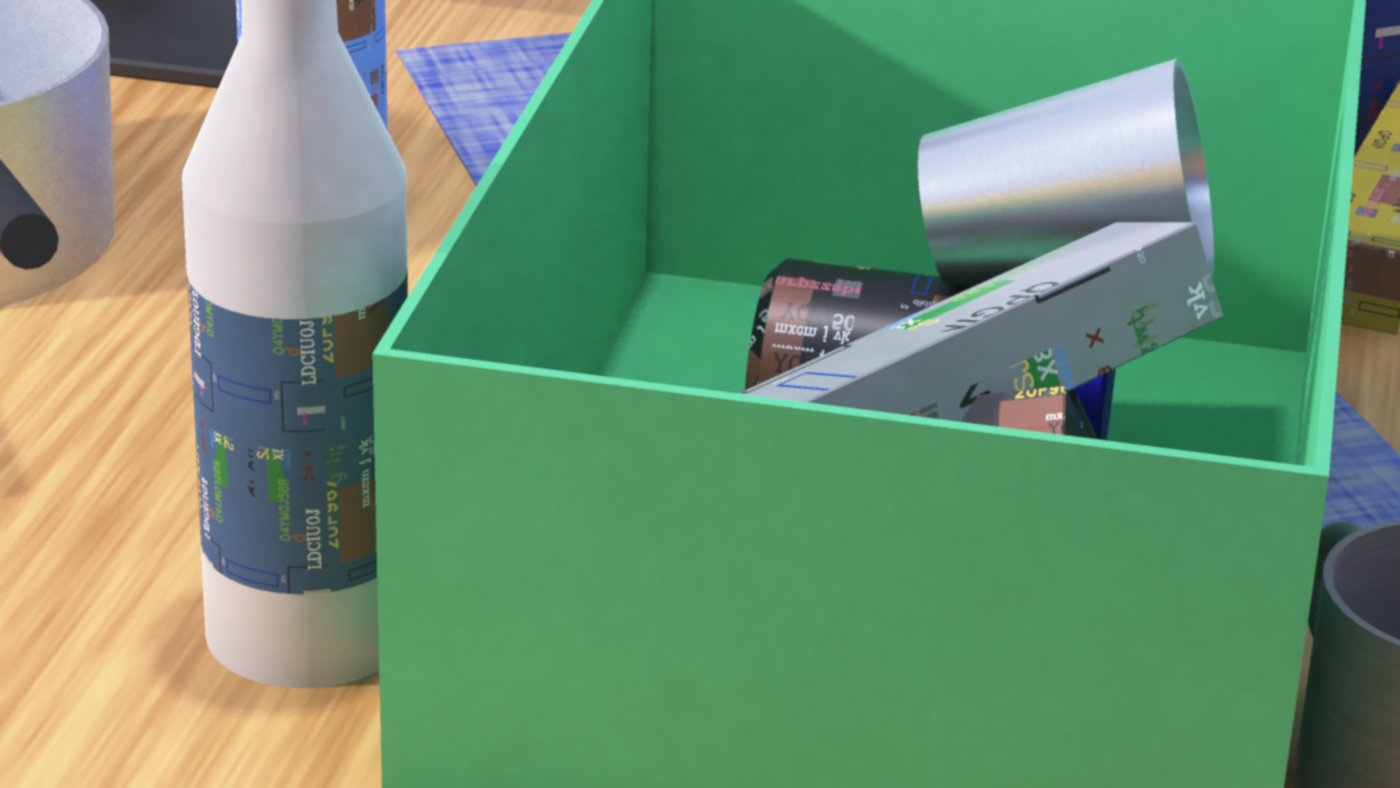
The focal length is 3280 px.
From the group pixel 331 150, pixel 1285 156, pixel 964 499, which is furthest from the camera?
pixel 1285 156

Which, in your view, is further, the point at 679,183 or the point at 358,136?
the point at 679,183

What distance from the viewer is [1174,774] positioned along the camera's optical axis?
1.054 metres

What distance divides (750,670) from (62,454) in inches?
14.71

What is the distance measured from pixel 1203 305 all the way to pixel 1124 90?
11.3cm

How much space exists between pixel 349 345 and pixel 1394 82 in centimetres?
67.0

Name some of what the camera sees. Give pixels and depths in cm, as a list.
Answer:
- box (1023, 327): 111.6 cm

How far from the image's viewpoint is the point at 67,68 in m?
1.506

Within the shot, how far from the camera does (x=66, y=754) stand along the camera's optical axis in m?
1.138

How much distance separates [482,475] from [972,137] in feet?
0.944

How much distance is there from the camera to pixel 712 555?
3.445ft

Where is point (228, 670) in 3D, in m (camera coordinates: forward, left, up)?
(1.186, 0.170, -0.100)

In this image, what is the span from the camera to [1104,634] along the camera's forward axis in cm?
103.4

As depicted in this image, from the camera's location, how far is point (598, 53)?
1302mm

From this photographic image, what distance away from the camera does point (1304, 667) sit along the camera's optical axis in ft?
3.968

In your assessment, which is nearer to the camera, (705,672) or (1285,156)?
(705,672)

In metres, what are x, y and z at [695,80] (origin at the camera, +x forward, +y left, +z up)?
(1.410, 0.002, 0.135)

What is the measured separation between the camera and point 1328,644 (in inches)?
43.25
